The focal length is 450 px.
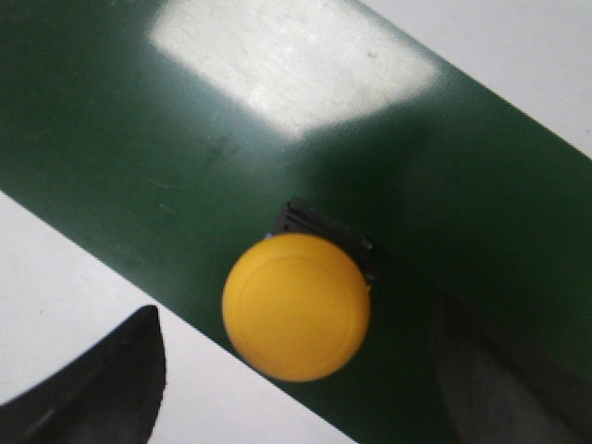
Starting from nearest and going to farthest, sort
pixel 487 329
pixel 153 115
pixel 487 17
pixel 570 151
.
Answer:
pixel 487 329
pixel 570 151
pixel 153 115
pixel 487 17

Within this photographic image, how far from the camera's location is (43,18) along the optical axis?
192 mm

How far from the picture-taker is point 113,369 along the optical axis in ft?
0.28

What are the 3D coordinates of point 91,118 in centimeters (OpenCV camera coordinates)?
(-8.6, -3.9, 19.5)

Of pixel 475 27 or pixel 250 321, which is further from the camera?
pixel 475 27

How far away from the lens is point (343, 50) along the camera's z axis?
17.7 cm

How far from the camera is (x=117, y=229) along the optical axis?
0.652ft

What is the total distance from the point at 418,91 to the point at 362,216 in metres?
0.05

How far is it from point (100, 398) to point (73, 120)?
148 millimetres

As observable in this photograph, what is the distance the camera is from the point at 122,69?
0.626ft

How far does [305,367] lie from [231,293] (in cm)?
2.4

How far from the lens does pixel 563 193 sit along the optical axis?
0.17m

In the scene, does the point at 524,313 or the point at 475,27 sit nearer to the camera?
the point at 524,313

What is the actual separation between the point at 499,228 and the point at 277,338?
0.377 ft

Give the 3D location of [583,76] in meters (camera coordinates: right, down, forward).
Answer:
(0.146, -0.068, 0.231)

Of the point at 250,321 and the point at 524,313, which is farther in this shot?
the point at 524,313

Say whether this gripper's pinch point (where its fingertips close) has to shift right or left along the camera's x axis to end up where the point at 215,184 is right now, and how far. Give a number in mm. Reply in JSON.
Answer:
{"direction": "left", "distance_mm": 35}

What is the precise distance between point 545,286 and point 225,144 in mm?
139

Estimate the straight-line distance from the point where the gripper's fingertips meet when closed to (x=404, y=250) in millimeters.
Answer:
81

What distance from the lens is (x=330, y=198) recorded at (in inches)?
7.27

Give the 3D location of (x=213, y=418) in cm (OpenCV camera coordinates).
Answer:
(-4.9, 12.7, 28.1)

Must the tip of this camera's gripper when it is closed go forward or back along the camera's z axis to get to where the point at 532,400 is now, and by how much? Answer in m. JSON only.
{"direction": "back", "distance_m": 0.046}

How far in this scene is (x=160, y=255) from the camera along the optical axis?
0.647ft

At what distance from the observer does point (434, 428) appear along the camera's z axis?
0.630 feet

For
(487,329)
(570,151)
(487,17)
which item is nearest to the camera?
(487,329)

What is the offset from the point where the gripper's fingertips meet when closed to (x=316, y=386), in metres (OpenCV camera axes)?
(0.007, 0.043, 0.079)

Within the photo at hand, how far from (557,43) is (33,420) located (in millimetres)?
262
